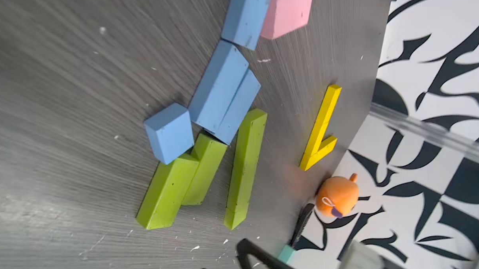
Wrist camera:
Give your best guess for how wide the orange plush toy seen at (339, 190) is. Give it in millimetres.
111 mm.
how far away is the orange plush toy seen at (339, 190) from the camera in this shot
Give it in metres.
0.722 m.
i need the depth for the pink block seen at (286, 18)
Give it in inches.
9.0 in.
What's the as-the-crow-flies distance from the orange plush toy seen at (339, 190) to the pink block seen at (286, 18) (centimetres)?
58.0 cm.
